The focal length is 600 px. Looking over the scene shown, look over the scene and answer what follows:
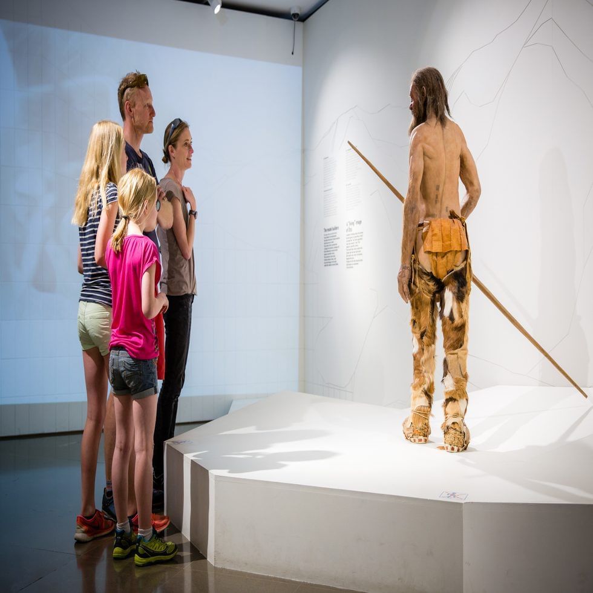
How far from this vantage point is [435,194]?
279 centimetres

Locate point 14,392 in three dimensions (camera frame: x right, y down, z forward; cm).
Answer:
(-237, 81, 503)

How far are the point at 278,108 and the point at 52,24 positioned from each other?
216 centimetres

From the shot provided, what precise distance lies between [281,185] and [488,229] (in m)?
2.76

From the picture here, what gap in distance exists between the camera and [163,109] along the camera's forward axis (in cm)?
555

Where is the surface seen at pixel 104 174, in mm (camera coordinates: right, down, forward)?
(-860, -547, 2682)

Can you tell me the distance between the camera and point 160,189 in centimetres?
292

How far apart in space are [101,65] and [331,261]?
2.72 m

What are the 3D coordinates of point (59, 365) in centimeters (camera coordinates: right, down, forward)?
(-204, 59, 515)

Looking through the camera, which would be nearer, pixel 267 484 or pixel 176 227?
pixel 267 484

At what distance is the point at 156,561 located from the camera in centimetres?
243

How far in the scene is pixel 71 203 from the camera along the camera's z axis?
5223 millimetres

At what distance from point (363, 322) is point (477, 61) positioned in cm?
222

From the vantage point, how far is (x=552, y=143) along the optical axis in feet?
11.0

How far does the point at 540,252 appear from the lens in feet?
11.3

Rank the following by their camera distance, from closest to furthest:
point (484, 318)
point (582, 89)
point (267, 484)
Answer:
point (267, 484)
point (582, 89)
point (484, 318)

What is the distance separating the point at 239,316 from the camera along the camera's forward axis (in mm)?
5867

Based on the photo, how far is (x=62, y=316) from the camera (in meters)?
5.18

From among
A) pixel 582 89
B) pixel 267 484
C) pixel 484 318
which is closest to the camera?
pixel 267 484

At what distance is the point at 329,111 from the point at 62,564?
4.47 m

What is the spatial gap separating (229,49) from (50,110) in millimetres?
1790

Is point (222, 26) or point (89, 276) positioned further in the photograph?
point (222, 26)

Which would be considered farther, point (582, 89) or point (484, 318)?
point (484, 318)
